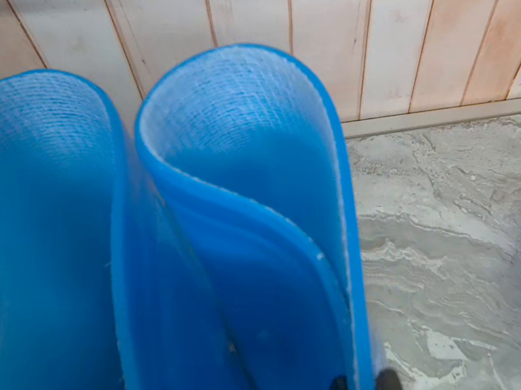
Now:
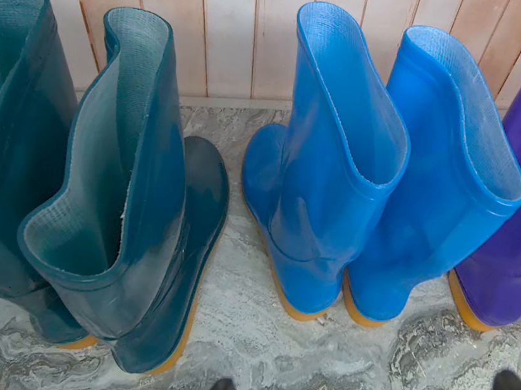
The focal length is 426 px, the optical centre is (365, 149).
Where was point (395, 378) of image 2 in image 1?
out of view
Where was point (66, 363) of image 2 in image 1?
out of view
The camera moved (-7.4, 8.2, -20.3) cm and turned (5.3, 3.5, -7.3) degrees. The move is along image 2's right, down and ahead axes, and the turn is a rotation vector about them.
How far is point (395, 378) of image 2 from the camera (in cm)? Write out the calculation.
Match in image 1: out of view, so can't triangulate
Depth: about 43.4 cm
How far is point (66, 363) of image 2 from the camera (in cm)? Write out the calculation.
Match in image 1: out of view, so can't triangulate
Depth: about 37.8 cm
